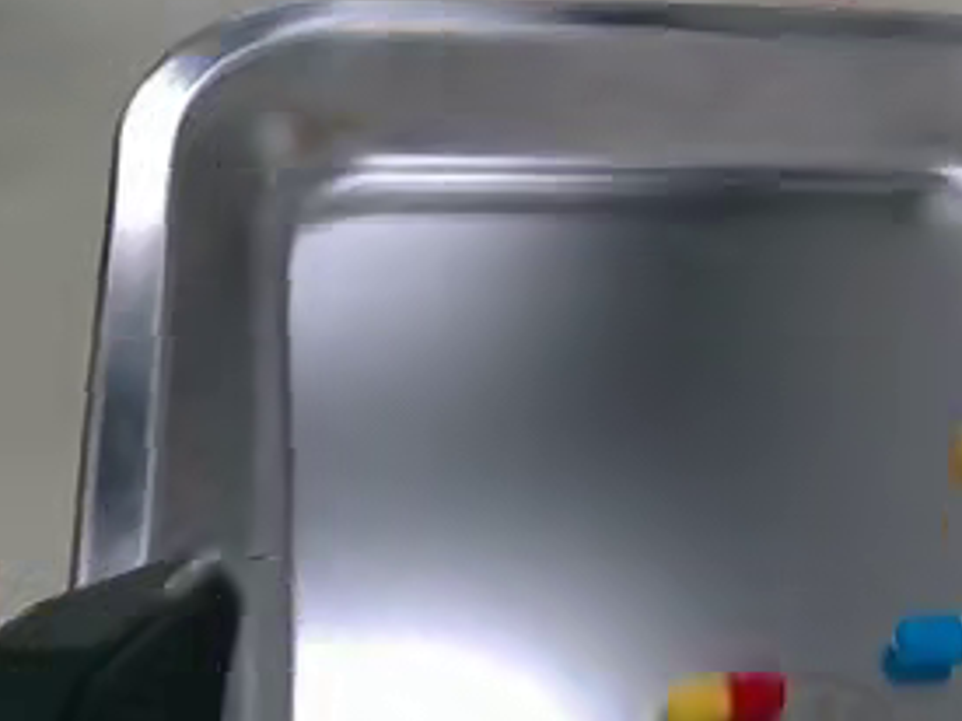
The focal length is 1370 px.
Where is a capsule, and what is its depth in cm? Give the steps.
Location: (715, 705)
Edge pixels: (666, 707), (781, 707)
Size in pixels = 781 - 666 = 115 px
True size: about 2.0 cm
Depth = focal length * true size / size in pixels = 1370 * 2.0 / 115 = 23.8 cm
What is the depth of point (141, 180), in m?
0.239
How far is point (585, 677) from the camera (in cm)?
22.6
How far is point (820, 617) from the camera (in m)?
0.240
